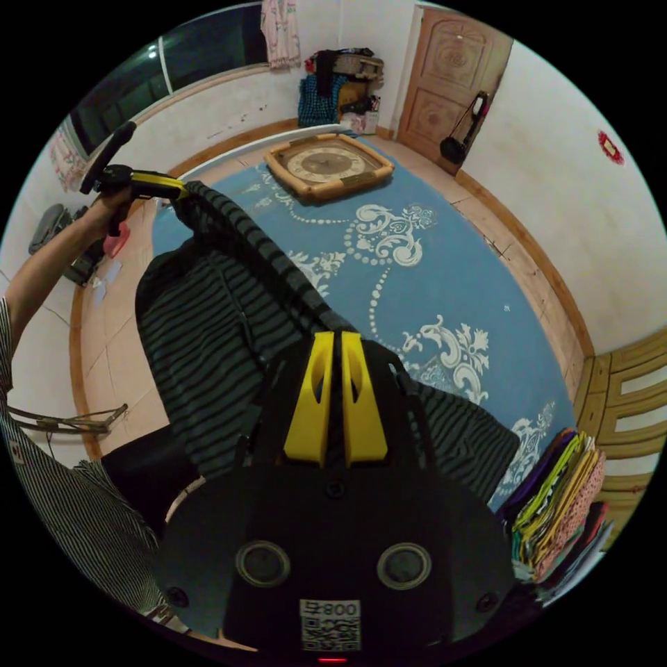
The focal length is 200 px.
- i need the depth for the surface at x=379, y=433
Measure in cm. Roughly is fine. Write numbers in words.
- seven centimetres
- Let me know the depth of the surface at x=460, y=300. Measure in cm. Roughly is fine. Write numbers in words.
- forty-six centimetres
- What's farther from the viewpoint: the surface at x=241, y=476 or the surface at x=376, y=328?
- the surface at x=376, y=328
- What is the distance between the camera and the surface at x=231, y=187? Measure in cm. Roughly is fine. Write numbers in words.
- fifty-five centimetres
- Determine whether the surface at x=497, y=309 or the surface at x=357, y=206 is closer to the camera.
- the surface at x=497, y=309
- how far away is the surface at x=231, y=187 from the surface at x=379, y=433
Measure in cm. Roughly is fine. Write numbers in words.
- eighty-nine centimetres
